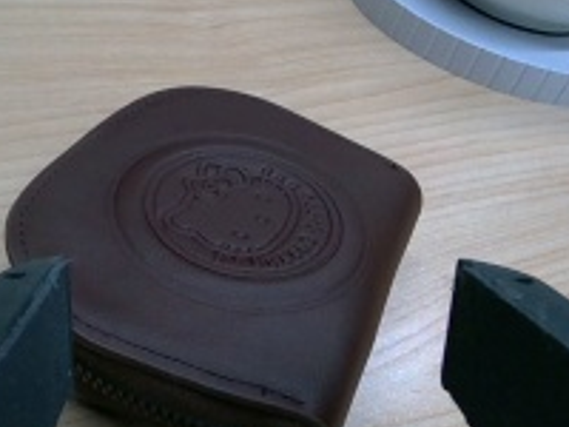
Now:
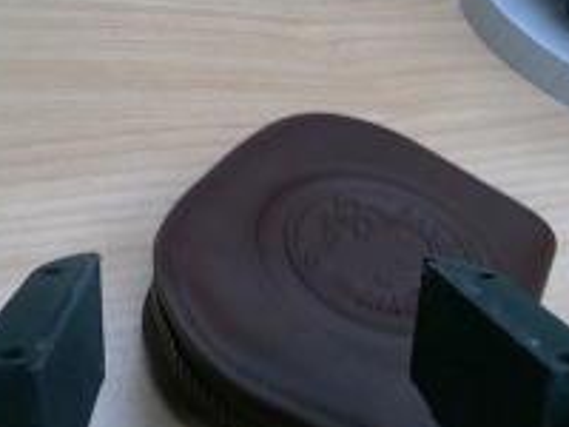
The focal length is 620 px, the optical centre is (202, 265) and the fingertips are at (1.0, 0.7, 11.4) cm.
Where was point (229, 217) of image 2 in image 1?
[87, 190]
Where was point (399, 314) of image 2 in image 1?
[254, 263]
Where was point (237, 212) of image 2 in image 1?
[96, 184]
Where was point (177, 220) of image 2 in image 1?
[34, 196]
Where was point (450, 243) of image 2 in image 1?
[310, 195]
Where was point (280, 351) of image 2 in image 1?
[133, 307]
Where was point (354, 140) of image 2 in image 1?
[221, 110]
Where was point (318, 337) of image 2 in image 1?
[172, 292]
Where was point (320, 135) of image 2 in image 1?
[186, 107]
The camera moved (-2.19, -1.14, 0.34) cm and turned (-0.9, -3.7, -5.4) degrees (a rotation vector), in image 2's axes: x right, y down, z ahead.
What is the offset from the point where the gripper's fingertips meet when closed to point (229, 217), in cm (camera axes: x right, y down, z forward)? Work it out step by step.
In image 1: (87, 190)
Lens distortion: small
Without the rotation = (87, 190) rotated by (0.9, 3.7, 5.4) degrees = (136, 172)
Disparity in x = 136 - 229 = -93 px
Pixels from centre = 136 - 202 = -66 px
Depth = (focal length × move right - pixels from centre × move ahead) / disparity = (620 × (-2.19) - (-66) × 0.34) / (-93) = (-1357.8 - (-22.44)) / (-93) = -1335.36 / (-93) = 14.4 cm
Right of the camera = (x - centre x) × depth / focal length = (229 - 202) × 14.4 / 620 = 0.6 cm
Down from the camera = (y - centre y) × depth / focal length = (217 - 265) × 14.4 / 620 = -1.1 cm
From the fingertips = (right, down, depth) - fingertips = (0.6, -1.1, 14.4) - (1.0, 0.7, 11.4) = (-0.4, -1.8, 3.0) cm
Is that point where the fingertips would close? no
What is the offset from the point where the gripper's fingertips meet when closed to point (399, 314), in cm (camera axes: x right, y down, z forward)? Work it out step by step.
In image 1: (254, 263)
Lens distortion: small
Without the rotation = (254, 263) rotated by (0.9, 3.7, 5.4) degrees = (295, 260)
Disparity in x = 295 - 399 = -104 px
Pixels from centre = 295 - 202 = 93 px
Depth = (focal length × move right - pixels from centre × move ahead) / disparity = (620 × (-2.19) - 93 × 0.34) / (-104) = (-1357.8 - 31.62) / (-104) = -1389.42 / (-104) = 13.4 cm
Right of the camera = (x - centre x) × depth / focal length = (399 - 202) × 13.4 / 620 = 4.3 cm
Down from the camera = (y - centre y) × depth / focal length = (314 - 265) × 13.4 / 620 = 1.1 cm
From the fingertips = (right, down, depth) - fingertips = (4.3, 1.1, 13.4) - (1.0, 0.7, 11.4) = (3.3, 0.4, 2.0) cm
Is that point where the fingertips would close? no
